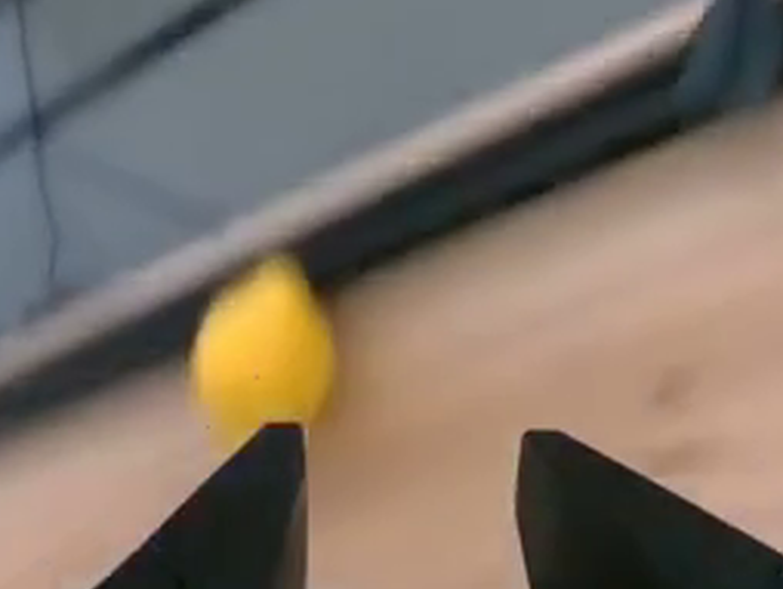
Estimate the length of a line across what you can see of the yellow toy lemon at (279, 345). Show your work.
Actual size ≈ 4.7 cm
Edge pixels: (195, 388), (327, 321)
Size in pixels = √((327 - 195)² + (388 - 321)²) = 148 px
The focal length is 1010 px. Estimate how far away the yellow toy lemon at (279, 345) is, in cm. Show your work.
Depth = focal length × actual size / size in pixels = 1010 × 4.7 / 148 = 32.1 cm
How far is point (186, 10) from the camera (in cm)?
173.7
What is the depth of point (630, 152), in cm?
28.9
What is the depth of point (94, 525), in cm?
36.6
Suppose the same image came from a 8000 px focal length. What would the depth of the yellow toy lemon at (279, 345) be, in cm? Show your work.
Depth = focal length × actual size / size in pixels = 8000 × 4.7 / 148 = 254.1 cm
